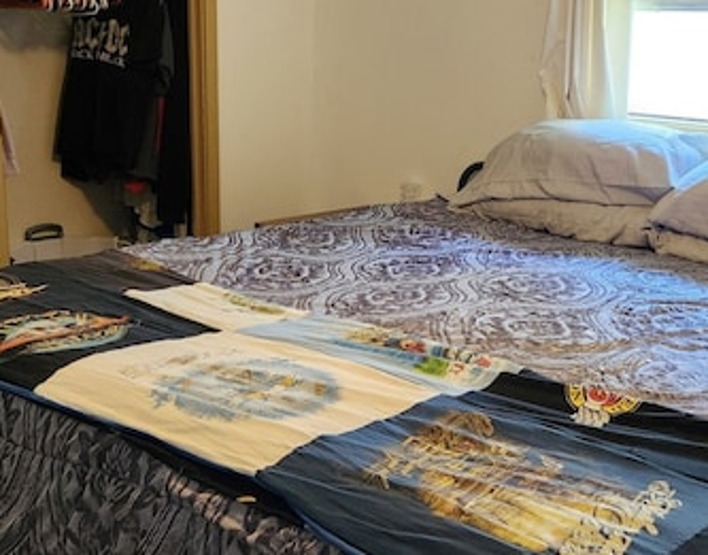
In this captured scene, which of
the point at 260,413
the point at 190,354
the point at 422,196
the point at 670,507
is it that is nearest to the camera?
the point at 670,507

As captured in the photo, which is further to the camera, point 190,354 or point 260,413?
point 190,354

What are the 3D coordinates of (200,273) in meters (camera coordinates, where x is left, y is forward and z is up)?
(0.33, 2.05, 0.01)

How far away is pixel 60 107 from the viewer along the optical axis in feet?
13.2

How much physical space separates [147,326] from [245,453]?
22.0 inches

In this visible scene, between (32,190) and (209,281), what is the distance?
7.71ft

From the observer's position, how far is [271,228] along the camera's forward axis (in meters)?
2.56

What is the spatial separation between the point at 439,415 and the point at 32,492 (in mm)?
613

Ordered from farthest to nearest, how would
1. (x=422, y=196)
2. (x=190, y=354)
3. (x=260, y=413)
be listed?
(x=422, y=196), (x=190, y=354), (x=260, y=413)

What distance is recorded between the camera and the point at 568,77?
2910mm

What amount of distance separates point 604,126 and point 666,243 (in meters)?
0.49

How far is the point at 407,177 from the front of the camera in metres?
3.59

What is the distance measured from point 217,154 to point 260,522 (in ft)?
8.74

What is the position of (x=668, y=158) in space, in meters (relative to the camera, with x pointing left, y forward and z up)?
(-0.87, 2.47, 0.33)

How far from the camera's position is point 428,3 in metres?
3.39

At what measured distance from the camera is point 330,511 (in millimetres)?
1022

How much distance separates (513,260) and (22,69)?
2.54 metres

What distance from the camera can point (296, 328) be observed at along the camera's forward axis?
1631 mm

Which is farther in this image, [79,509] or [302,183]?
[302,183]

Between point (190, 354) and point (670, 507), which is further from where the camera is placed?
point (190, 354)

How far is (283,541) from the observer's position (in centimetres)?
104

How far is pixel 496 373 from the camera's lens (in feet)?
4.64

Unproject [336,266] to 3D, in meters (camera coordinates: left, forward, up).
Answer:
(0.04, 2.14, 0.02)
